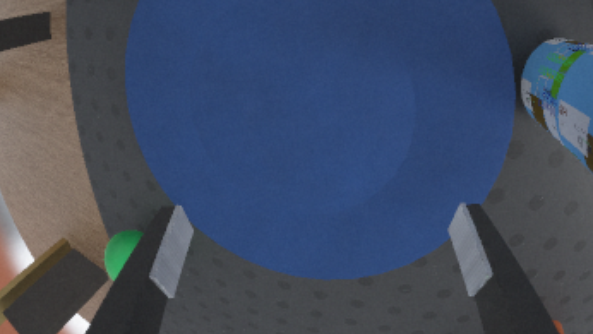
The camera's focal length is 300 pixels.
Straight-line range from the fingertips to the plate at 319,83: 100 millimeters.
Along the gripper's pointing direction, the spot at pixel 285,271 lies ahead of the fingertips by 58 millimeters.
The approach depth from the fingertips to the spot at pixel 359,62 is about 98 millimeters.
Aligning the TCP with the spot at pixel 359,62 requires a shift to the right.
